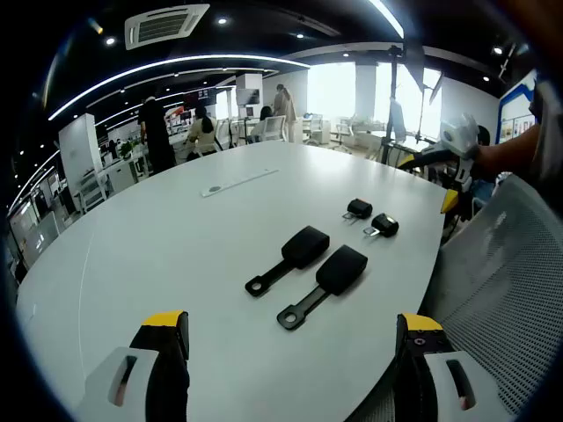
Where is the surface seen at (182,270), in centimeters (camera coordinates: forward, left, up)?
(26.4, 17.9, -7.6)

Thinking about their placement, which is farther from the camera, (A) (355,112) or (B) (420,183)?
(A) (355,112)

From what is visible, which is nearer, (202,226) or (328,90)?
(202,226)

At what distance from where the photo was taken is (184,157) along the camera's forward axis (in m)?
2.147

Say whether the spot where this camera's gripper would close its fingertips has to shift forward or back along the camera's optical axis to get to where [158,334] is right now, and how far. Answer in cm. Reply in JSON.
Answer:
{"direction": "back", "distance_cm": 5.2}

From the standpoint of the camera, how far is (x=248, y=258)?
293 mm

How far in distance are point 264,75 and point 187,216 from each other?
19.827 feet

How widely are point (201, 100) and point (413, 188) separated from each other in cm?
298.8

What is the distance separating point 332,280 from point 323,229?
0.441ft

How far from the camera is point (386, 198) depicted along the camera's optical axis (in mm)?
454

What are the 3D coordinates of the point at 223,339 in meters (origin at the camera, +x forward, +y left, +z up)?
(0.182, 0.081, -0.138)

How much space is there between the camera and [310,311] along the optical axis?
21.7 centimetres

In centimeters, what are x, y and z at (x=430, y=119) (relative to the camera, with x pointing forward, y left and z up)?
(233.4, -260.9, 197.3)

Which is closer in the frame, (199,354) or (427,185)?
(199,354)

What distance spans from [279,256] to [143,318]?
0.242m

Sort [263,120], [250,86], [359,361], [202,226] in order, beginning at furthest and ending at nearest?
[250,86], [263,120], [202,226], [359,361]

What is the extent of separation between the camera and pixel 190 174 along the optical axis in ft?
2.100

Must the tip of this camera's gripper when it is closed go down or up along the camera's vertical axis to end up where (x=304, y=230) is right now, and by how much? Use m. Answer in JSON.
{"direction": "up", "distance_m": 0.048}

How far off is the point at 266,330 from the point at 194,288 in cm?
12.5

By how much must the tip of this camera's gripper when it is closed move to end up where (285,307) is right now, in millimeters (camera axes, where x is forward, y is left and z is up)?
(106, 11, -47)

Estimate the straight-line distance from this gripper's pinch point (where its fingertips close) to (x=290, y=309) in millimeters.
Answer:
107

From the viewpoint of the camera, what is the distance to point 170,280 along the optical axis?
0.799 feet

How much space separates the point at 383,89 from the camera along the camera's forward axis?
2.852m

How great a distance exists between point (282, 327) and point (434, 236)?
36.0 centimetres

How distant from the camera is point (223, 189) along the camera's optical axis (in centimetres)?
50.3

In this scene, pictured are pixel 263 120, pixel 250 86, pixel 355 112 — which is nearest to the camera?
pixel 263 120

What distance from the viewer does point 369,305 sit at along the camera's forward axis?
0.714 feet
